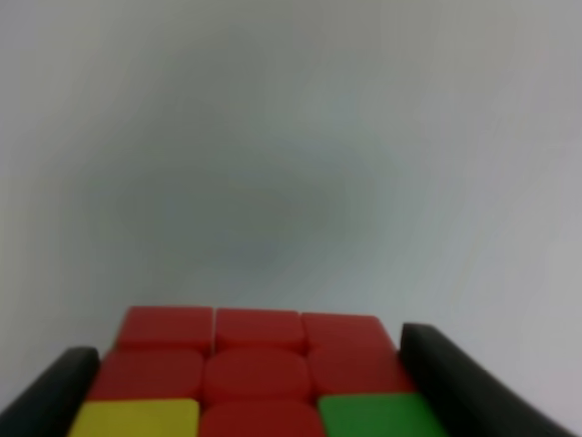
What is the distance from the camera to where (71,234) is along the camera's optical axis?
328 millimetres

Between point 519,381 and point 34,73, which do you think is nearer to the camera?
point 519,381

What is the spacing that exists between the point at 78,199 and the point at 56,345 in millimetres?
76

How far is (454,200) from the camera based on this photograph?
290mm

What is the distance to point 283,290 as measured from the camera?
301 mm

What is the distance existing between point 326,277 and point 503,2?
15.6 centimetres

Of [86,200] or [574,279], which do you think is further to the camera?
[86,200]

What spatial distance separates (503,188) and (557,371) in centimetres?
8.5

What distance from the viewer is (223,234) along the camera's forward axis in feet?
1.021

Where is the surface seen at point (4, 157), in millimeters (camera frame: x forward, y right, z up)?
(341, -156, 33)

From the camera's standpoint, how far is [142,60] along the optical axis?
1.094 feet

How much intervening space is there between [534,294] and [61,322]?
23.4 cm

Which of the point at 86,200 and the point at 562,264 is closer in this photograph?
the point at 562,264

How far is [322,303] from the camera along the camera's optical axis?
11.67 inches

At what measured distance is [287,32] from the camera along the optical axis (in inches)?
12.55

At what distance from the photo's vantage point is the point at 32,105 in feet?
1.123

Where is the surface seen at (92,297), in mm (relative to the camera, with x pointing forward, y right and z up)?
(320, -103, -41)

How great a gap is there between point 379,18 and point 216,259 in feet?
0.474

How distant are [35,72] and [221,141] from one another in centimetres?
11.5

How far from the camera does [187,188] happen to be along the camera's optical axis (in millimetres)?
318

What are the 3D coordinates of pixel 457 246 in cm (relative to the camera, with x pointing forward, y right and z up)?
(28.7, 7.8, -1.3)
